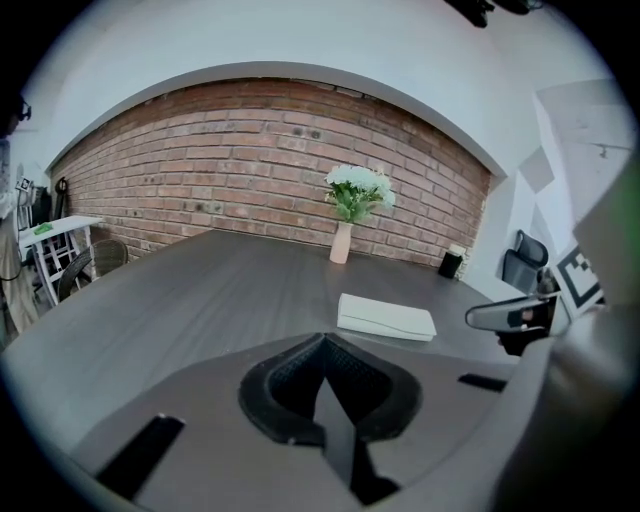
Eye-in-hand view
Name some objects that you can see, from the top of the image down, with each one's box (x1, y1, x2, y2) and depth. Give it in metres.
1. white flower bouquet: [326, 165, 395, 224], 0.362 m
2. pink vase: [330, 222, 353, 264], 0.468 m

